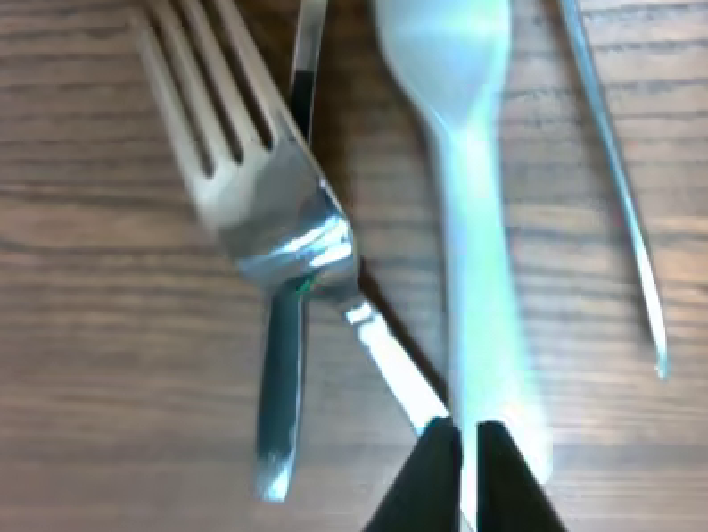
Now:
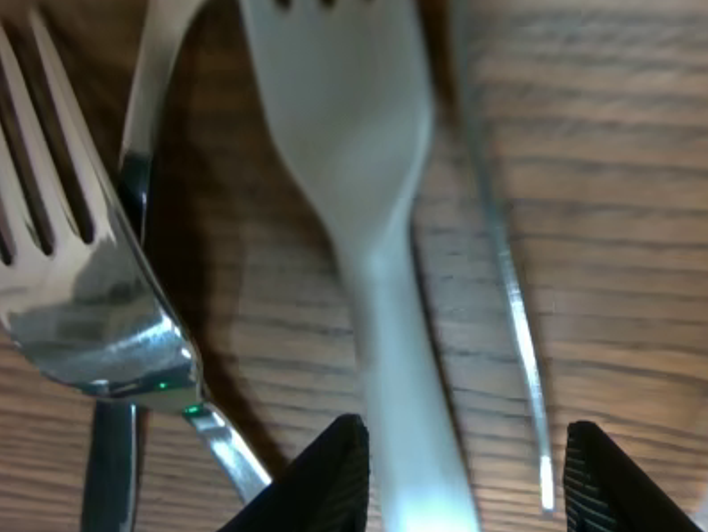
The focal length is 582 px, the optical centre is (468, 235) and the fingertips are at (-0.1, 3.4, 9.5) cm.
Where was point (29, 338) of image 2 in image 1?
[228, 238]
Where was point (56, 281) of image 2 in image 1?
[246, 186]
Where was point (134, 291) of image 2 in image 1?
[307, 189]
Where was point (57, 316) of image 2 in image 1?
[249, 216]
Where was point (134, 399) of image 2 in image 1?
[306, 297]
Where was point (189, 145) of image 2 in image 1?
[335, 68]
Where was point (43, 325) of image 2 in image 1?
[239, 225]
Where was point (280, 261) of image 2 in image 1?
[408, 166]
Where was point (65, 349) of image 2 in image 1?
[254, 246]
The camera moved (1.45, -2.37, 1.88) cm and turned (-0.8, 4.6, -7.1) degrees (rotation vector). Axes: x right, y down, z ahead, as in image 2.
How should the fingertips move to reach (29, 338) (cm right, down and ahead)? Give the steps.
Match in image 1: (228, 238)
Lens distortion: small
Corrected for the turn = (228, 238) rotated by (0.8, -4.6, 7.1) degrees = (173, 196)
Parallax in x = 173 - 29 = 144 px
Pixels from centre = 173 - 468 = -295 px
Depth = (focal length * move right - pixels from centre * move ahead) / parallax = (582 * 1.45 - (-295) * 1.88) / 144 = (843.9 - (-554.6)) / 144 = 1398.5 / 144 = 9.7 cm
Right of the camera = (x - centre x) * depth / focal length = (29 - 468) * 9.7 / 582 = -7.3 cm
Down from the camera = (y - centre y) * depth / focal length = (338 - 235) * 9.7 / 582 = 1.7 cm
From the fingertips = (right, down, depth) - fingertips = (-7.3, 1.7, 9.7) - (-0.1, 3.4, 9.5) = (-7.2, -1.7, 0.2) cm
Would the fingertips close on that exact spot? no
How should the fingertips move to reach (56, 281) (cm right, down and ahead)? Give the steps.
Match in image 1: (246, 186)
Lens distortion: small
Corrected for the turn = (246, 186) rotated by (0.8, -4.6, 7.1) degrees = (199, 145)
Parallax in x = 199 - 56 = 143 px
Pixels from centre = 199 - 468 = -269 px
Depth = (focal length * move right - pixels from centre * move ahead) / parallax = (582 * 1.45 - (-269) * 1.88) / 143 = (843.9 - (-505.72)) / 143 = 1349.62 / 143 = 9.4 cm
Right of the camera = (x - centre x) * depth / focal length = (56 - 468) * 9.4 / 582 = -6.7 cm
Down from the camera = (y - centre y) * depth / focal length = (281 - 235) * 9.4 / 582 = 0.7 cm
From the fingertips = (right, down, depth) - fingertips = (-6.7, 0.7, 9.4) - (-0.1, 3.4, 9.5) = (-6.6, -2.7, -0.1) cm
Would the fingertips close on that exact spot? no
